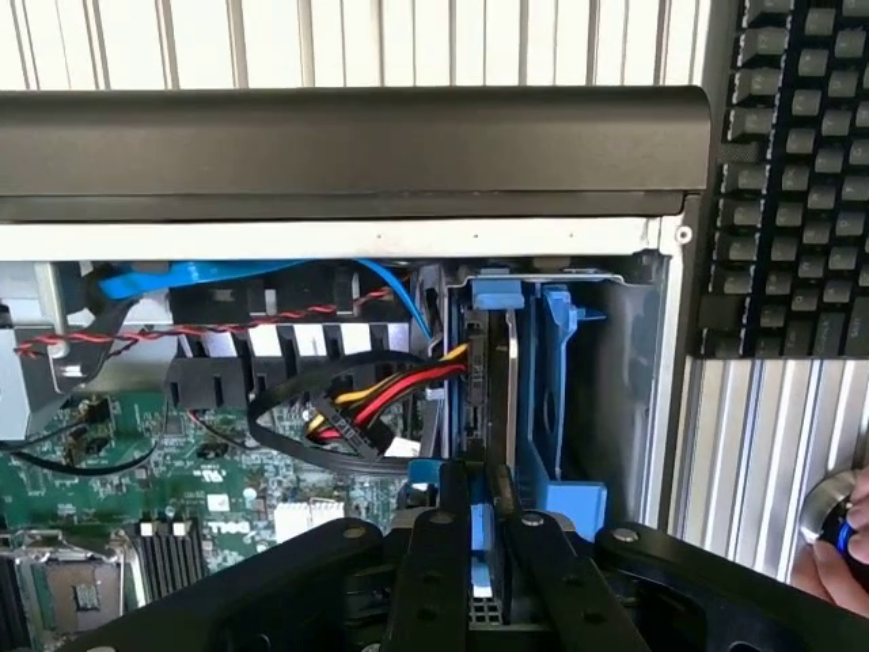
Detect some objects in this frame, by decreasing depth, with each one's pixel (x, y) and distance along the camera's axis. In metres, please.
- green circuit board: [234, 495]; 0.346 m
- black power cable: [46, 465]; 0.312 m
- black keyboard: [786, 270]; 0.302 m

